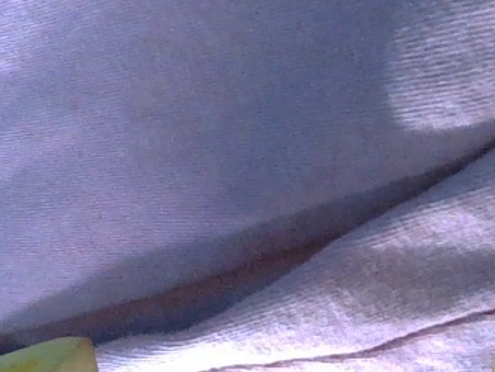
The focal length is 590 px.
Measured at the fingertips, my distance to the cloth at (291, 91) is 1.9 in.
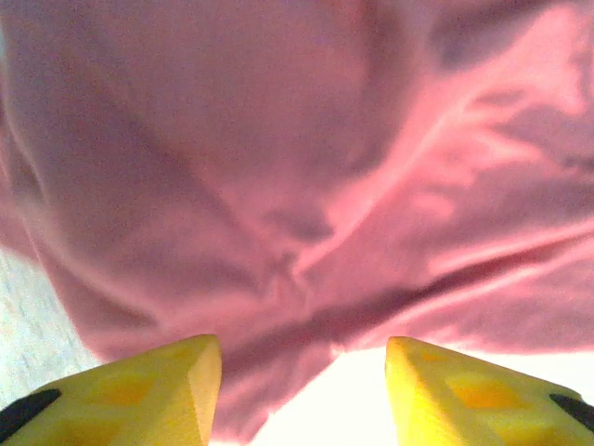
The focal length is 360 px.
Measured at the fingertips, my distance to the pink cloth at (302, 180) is 3.7 in.
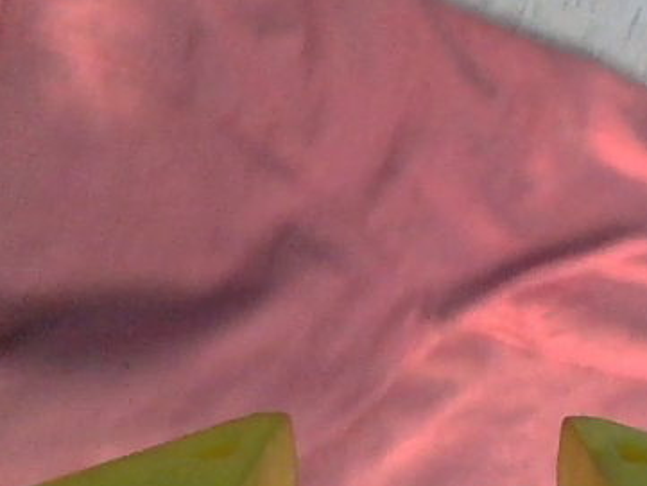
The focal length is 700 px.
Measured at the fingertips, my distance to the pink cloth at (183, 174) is 7.3 in.
